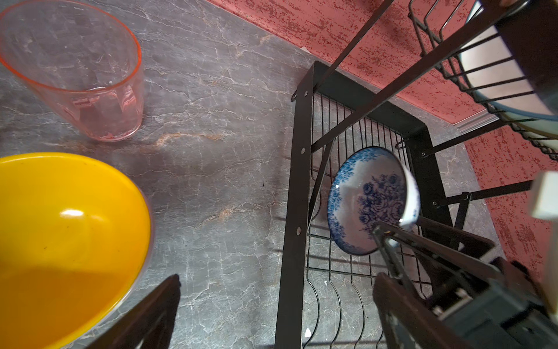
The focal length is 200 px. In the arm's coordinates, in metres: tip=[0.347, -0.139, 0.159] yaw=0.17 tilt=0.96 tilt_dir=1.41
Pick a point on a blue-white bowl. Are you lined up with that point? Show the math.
Blue-white bowl: pixel (375, 189)
Going straight down, the gripper lands at: (219, 276)
Offset right in the image: about 0.159 m
Offset up in the image: about 0.086 m
Image right, in the arm's axes = (cos(yaw), sin(yaw)) = (cos(0.17), sin(0.17)) = (0.986, 0.169)
Image up, in the arm's axes = (-sin(yaw), cos(yaw)) = (-0.169, 0.986)
Move = offset right * image right + offset up * image up = 0.159 * (0.986, 0.169) + 0.086 * (-0.169, 0.986) = (0.142, 0.112) m
New position = tip + move = (0.347, -0.139) + (0.142, 0.112) = (0.489, -0.027) m
Length of the move = sqrt(0.142^2 + 0.112^2) = 0.181 m
Lined up (within 0.02 m)? 0.181 >= 0.02, so no
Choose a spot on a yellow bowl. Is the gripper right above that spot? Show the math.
Yellow bowl: pixel (76, 236)
Going straight down, the gripper lands at: (219, 276)
Offset right in the image: about -0.120 m
Offset up in the image: about 0.031 m
Image right, in the arm's axes = (cos(yaw), sin(yaw)) = (cos(0.17), sin(0.17)) = (0.986, 0.169)
Image up, in the arm's axes = (-sin(yaw), cos(yaw)) = (-0.169, 0.986)
Move = offset right * image right + offset up * image up = -0.120 * (0.986, 0.169) + 0.031 * (-0.169, 0.986) = (-0.124, 0.010) m
New position = tip + move = (0.347, -0.139) + (-0.124, 0.010) = (0.223, -0.129) m
Length of the move = sqrt((-0.124)^2 + 0.010^2) = 0.124 m
Lined up (within 0.02 m)? 0.124 >= 0.02, so no
